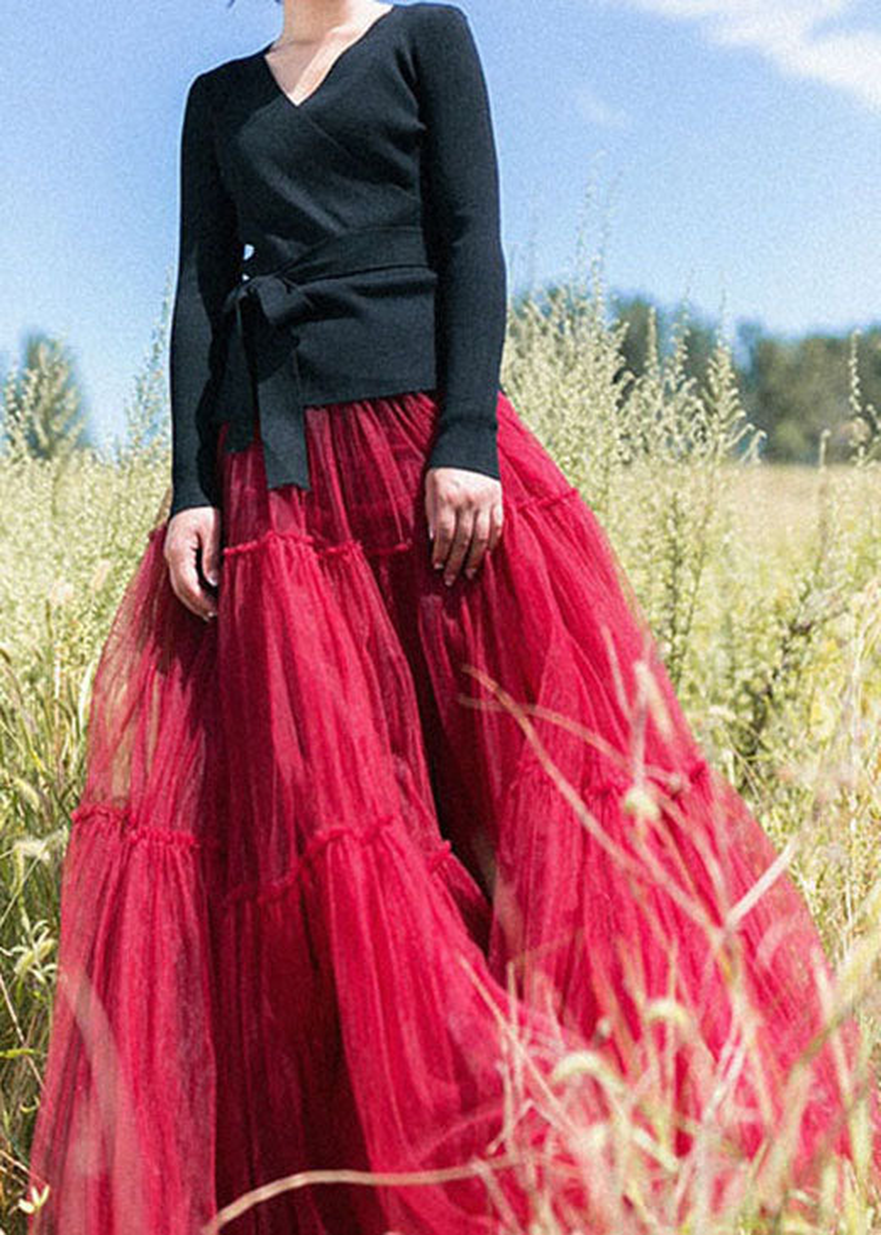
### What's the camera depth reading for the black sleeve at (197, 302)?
approx. 2.75 meters

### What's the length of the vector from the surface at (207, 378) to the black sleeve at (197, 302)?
approx. 0.10 meters

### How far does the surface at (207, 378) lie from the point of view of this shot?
approx. 2.72 meters

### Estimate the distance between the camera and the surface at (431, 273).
approx. 2.65 meters

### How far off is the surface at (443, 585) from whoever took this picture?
approx. 2.55 meters

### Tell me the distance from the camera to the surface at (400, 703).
approx. 2.52 meters

